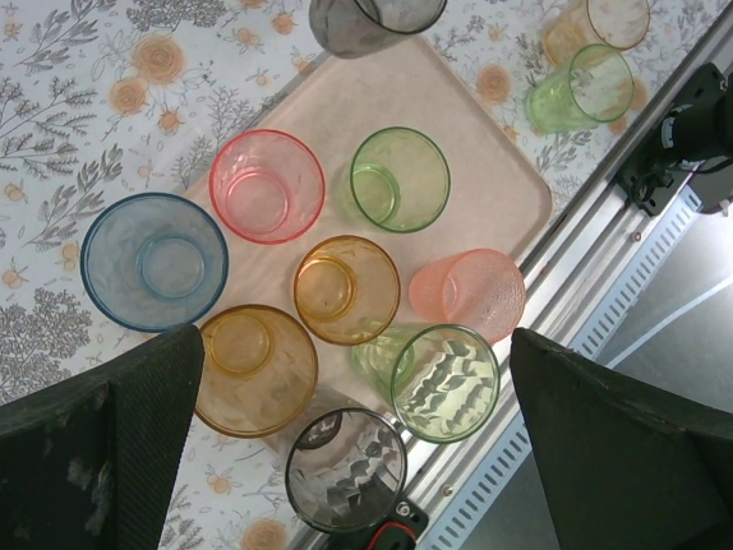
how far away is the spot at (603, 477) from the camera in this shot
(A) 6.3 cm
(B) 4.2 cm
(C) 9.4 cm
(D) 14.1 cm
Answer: (C) 9.4 cm
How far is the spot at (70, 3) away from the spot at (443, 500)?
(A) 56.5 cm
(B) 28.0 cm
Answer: (A) 56.5 cm
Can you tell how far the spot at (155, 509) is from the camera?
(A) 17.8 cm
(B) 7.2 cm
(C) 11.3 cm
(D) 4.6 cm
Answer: (C) 11.3 cm
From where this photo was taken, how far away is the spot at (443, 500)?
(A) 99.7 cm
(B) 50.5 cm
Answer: (B) 50.5 cm
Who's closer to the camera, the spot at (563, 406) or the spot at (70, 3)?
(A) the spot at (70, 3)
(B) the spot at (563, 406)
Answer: (B) the spot at (563, 406)
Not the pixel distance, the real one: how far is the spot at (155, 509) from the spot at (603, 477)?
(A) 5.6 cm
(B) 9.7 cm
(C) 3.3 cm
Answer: (B) 9.7 cm
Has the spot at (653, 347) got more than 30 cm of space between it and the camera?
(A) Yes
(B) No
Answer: (A) Yes
